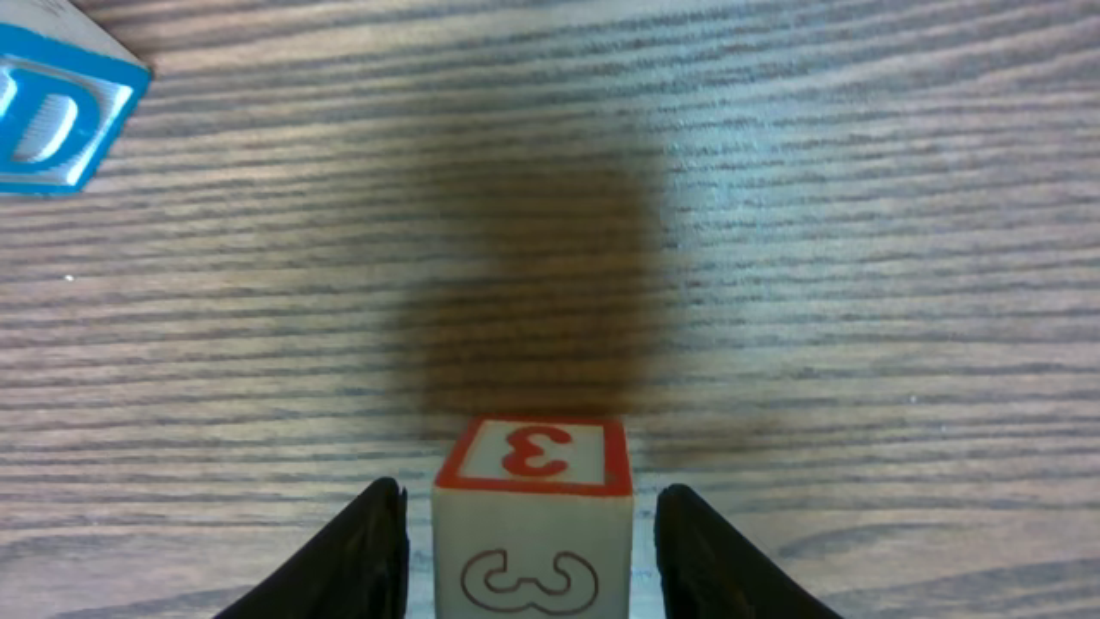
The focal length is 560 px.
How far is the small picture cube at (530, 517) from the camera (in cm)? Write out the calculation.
Actual size ≈ 2.8 cm
Opposite edges: (433, 517), (631, 517)
Size in the image = 631 − 433 = 198 px
Depth = focal length × actual size ÷ size in the image = 560 × 2.8 ÷ 198 = 7.9 cm
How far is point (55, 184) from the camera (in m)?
0.101
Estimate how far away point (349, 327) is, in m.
0.108
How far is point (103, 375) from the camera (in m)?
0.114
